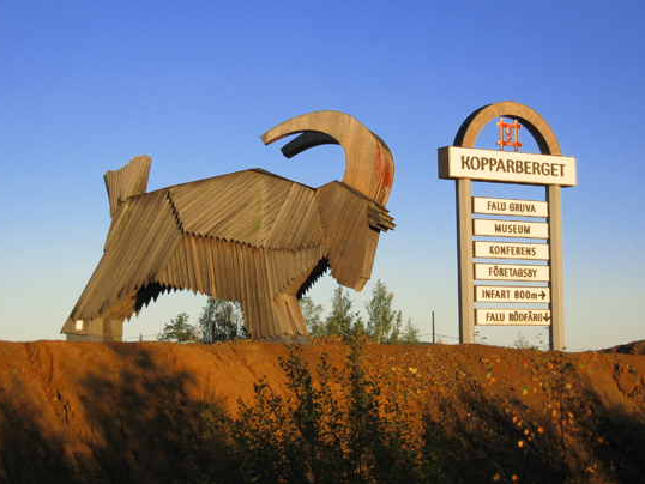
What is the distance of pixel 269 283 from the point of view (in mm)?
11508

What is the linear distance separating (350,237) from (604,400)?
5060mm

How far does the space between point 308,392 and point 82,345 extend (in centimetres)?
434

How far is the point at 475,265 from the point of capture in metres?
17.4

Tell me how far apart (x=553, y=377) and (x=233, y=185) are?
6.37 m

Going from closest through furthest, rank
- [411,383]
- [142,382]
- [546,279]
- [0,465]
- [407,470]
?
1. [407,470]
2. [0,465]
3. [142,382]
4. [411,383]
5. [546,279]

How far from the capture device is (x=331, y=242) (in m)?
12.1

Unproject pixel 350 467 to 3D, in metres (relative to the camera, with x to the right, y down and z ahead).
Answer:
(0.24, 1.91, 6.14)

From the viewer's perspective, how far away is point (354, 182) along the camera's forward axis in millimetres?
12491

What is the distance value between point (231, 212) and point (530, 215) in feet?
30.6

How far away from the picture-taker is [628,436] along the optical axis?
11571mm

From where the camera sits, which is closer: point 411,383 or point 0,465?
point 0,465

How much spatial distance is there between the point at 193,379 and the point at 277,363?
1.56 meters

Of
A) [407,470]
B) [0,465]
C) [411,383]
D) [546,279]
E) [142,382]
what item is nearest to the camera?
[407,470]

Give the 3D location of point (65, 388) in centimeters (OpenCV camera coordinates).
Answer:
(-307, 175, 869)

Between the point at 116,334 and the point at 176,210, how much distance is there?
233 cm

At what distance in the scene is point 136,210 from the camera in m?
12.6

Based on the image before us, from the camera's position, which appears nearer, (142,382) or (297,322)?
(142,382)

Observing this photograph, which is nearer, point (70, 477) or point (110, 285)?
point (70, 477)

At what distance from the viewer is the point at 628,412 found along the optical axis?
39.7 feet

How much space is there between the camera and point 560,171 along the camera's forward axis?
18.6 meters

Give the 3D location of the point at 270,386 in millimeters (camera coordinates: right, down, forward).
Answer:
(-697, 1930, 9705)

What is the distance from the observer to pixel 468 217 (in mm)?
17273
